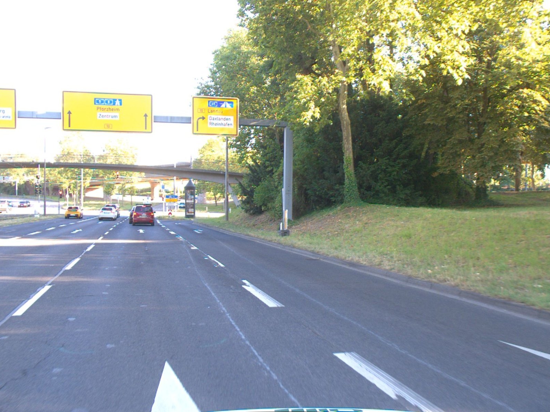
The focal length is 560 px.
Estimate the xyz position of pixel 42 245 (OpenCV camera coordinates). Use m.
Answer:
(-9.21, 1.50, 22.22)

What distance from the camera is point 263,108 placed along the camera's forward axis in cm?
5120

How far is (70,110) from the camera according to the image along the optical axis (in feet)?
93.3

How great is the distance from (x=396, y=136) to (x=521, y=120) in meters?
7.06

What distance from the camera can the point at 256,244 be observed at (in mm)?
23873

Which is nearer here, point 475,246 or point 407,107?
point 475,246

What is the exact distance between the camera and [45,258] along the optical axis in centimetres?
1691

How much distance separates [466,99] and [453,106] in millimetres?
5074

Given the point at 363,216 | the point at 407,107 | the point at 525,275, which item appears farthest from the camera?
the point at 407,107

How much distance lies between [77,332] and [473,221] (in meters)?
14.7

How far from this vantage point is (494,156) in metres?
26.1

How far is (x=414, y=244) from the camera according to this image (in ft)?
55.0

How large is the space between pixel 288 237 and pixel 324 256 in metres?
7.26

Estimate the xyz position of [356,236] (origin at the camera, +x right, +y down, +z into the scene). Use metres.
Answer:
(3.14, 1.11, 21.31)

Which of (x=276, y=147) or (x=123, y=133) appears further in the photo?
(x=276, y=147)

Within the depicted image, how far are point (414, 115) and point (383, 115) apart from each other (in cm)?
326

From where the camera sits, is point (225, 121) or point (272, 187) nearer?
point (225, 121)

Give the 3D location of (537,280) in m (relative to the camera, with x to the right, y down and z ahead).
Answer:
(4.74, 1.29, 9.92)

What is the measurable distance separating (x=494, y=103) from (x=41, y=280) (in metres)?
26.1

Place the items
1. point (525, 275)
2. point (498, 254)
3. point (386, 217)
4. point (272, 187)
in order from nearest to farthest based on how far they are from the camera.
point (525, 275) < point (498, 254) < point (386, 217) < point (272, 187)

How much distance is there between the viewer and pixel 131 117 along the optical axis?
29034 mm

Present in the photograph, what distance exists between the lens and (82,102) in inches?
1125

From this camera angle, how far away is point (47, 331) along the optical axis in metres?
7.09
